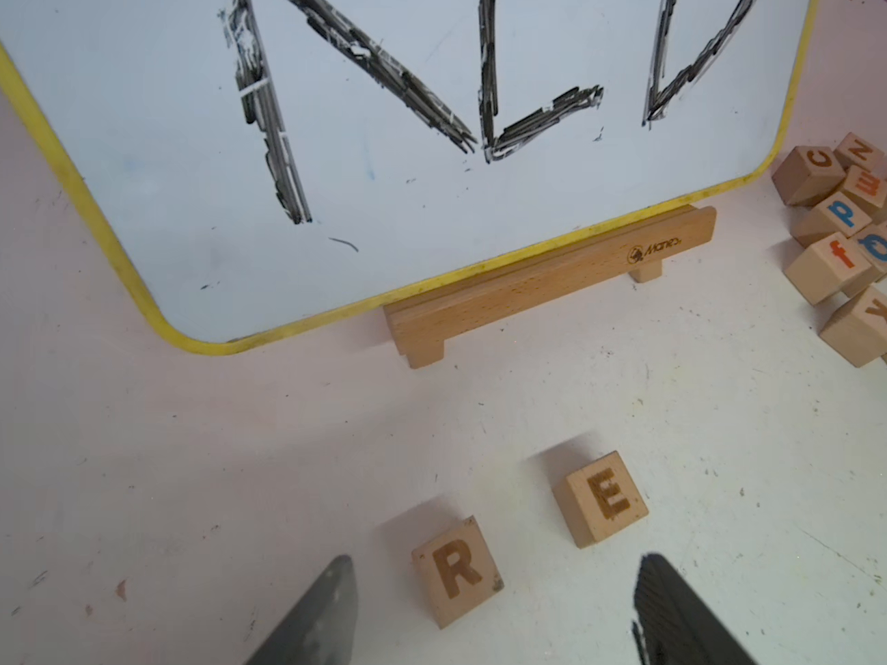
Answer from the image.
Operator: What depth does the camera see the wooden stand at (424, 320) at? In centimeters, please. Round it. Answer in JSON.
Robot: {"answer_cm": 21}
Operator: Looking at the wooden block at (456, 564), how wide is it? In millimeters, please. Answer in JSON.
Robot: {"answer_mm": 29}
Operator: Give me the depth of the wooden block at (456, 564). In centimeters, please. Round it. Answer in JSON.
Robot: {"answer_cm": 19}
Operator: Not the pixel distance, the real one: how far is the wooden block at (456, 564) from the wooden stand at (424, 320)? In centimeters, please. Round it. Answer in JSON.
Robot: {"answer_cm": 10}
